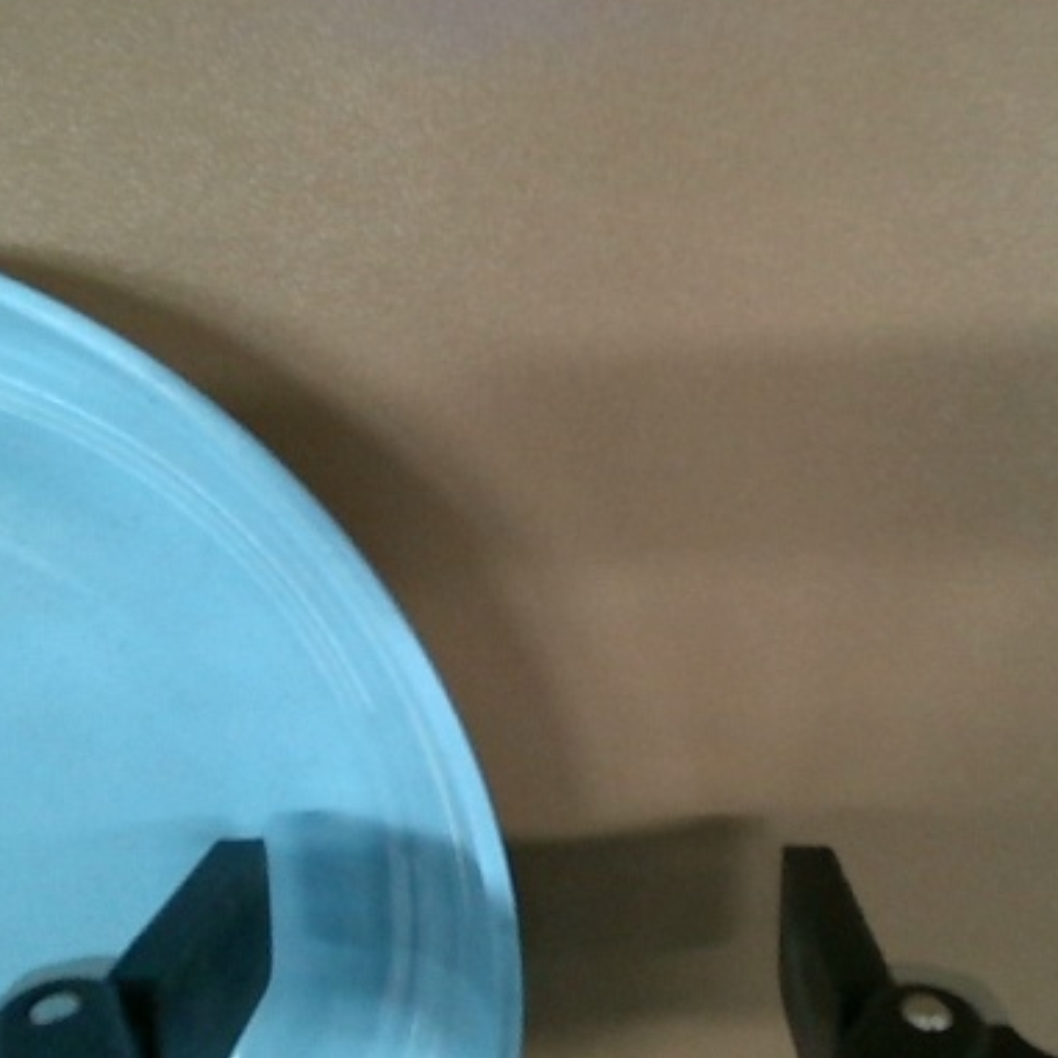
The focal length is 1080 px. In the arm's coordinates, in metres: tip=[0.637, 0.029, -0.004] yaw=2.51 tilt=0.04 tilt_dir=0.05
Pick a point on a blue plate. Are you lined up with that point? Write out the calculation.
Blue plate: pixel (45, 642)
Where the gripper would land: (533, 886)
Offset right in the picture ≈ -0.069 m
Offset up in the picture ≈ 0.041 m
Picture right, in the arm's axes = (cos(yaw), sin(yaw)) = (cos(2.51), sin(2.51)) = (-0.807, 0.590)
Picture up, in the arm's axes = (-sin(yaw), cos(yaw)) = (-0.590, -0.807)
Move = offset right × picture right + offset up × picture up = -0.069 × (-0.807, 0.590) + 0.041 × (-0.590, -0.807) = (0.031, -0.074) m
Goal = tip + move = (0.637, 0.029) + (0.031, -0.074) = (0.668, -0.045) m
Length of the move = √(0.031² + (-0.074)²) = 0.080 m
Lined up (within 0.02 m)? 0.080 ≥ 0.02, so no
